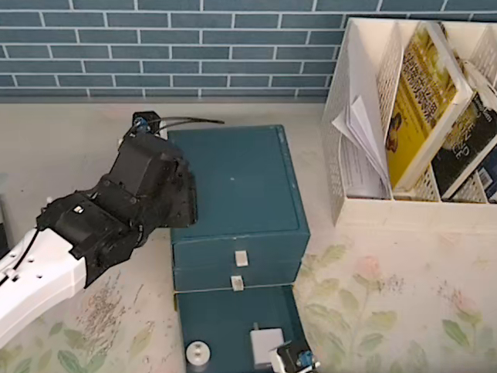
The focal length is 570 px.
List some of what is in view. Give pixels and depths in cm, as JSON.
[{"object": "white plastic file organizer", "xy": [430, 125], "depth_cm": 94.4}, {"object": "black Moon and Sixpence book", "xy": [475, 134], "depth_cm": 97.3}, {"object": "white paper stack", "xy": [352, 120], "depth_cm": 85.4}, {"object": "yellow book", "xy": [435, 88], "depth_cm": 93.4}]
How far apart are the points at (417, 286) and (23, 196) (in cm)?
72.8
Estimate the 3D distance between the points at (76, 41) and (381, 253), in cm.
71.7
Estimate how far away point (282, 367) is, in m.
0.66
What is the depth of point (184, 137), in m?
0.87
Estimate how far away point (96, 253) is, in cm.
54.3
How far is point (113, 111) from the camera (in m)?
1.24
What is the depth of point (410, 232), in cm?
103.4
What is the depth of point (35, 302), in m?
0.50
